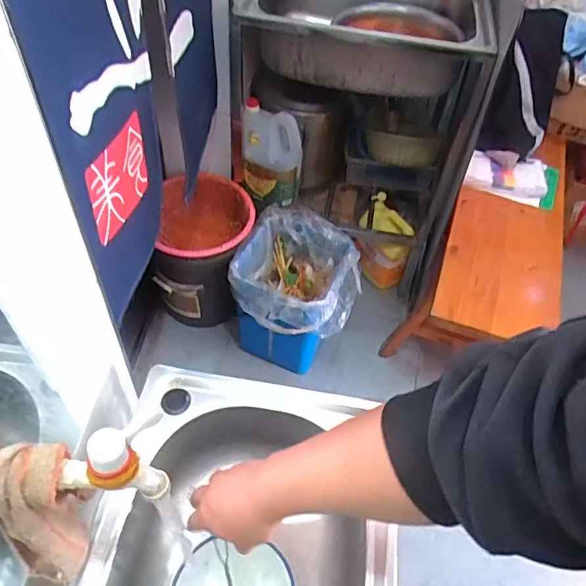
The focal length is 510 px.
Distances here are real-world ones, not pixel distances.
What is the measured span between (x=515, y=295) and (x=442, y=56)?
23.63 inches

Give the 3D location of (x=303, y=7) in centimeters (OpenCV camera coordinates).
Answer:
(2.9, -76.4, 136.7)

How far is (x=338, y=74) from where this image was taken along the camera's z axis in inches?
47.10

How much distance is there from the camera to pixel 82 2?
0.595 m

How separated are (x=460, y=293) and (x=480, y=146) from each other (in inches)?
17.99

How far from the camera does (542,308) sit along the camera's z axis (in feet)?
4.266

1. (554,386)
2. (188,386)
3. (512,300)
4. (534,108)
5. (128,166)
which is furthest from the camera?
(534,108)

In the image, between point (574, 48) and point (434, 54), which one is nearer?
point (434, 54)

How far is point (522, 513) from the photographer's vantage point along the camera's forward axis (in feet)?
0.988

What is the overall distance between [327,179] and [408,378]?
0.665 meters

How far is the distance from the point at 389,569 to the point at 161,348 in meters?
1.069

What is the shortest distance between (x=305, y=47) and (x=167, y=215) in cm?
57.8

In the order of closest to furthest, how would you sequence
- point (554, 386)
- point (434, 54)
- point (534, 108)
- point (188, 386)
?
point (554, 386), point (188, 386), point (434, 54), point (534, 108)

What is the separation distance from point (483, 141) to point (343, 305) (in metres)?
0.621

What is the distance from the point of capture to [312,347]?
4.949ft

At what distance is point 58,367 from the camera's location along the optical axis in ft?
2.604

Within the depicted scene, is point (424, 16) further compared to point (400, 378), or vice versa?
point (400, 378)

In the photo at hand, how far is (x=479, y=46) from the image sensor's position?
1.085 meters

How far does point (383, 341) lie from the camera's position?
5.116 ft

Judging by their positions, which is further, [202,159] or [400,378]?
[400,378]

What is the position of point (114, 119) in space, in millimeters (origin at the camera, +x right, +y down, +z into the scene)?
(-245, -238, 702)

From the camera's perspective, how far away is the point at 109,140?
0.697 meters

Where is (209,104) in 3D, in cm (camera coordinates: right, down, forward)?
(-21.1, -47.7, 129.0)
